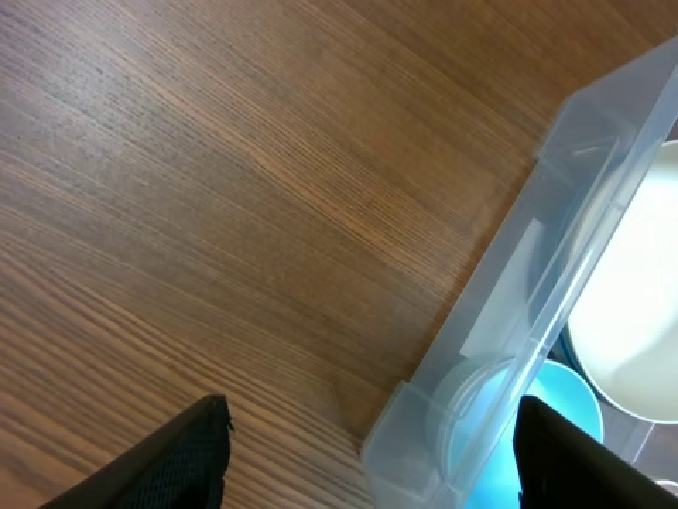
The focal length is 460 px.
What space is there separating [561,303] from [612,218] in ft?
0.16

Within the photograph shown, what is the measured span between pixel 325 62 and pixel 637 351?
327 millimetres

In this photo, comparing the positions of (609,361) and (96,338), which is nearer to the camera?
(96,338)

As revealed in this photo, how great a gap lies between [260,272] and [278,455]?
13.1 cm

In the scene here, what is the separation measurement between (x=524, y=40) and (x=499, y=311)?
0.708 feet

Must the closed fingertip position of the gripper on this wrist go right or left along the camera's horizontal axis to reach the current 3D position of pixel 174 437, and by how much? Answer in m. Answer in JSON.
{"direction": "left", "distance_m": 0.033}

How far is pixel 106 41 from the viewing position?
293 millimetres

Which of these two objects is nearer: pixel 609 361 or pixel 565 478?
pixel 565 478

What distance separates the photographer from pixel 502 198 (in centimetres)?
35.4

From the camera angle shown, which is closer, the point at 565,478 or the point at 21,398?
the point at 565,478

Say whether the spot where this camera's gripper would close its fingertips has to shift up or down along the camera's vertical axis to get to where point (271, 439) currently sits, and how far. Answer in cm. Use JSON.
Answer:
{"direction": "down", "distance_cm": 9.6}

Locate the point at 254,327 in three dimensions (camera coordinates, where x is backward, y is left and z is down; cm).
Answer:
(-32.0, 5.7, 5.0)

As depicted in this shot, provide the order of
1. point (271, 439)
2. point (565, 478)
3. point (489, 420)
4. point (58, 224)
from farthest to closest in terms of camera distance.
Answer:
1. point (271, 439)
2. point (58, 224)
3. point (489, 420)
4. point (565, 478)

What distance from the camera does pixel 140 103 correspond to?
0.981 ft

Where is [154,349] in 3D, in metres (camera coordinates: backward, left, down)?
(-0.308, 0.119, 0.062)

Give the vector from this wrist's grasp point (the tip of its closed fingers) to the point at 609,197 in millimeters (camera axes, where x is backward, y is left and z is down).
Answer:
(-122, -128, -62)

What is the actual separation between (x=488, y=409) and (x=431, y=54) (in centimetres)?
25.5

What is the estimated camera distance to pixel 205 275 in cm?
31.2

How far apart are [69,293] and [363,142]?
0.704 feet

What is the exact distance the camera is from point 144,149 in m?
0.30

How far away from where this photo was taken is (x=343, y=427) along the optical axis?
33.6 cm

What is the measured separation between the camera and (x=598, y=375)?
33.1 cm

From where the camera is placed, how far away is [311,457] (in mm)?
332

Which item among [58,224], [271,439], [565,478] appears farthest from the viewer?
[271,439]

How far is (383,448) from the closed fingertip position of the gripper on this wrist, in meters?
0.27

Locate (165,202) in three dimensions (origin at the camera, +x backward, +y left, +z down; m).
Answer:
(-0.305, 0.111, -0.033)

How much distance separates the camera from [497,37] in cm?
34.7
